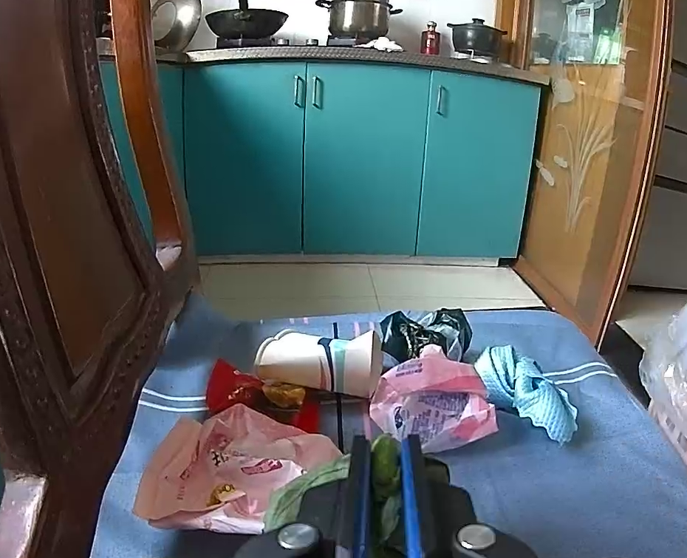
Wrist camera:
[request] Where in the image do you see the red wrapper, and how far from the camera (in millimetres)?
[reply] <230, 382>, 328 millimeters
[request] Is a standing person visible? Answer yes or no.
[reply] No.
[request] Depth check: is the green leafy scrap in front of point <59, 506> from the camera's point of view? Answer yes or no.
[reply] Yes.
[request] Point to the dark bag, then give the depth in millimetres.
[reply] <427, 330>, 369 millimeters
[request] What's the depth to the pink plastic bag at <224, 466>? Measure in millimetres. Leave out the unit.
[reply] 231
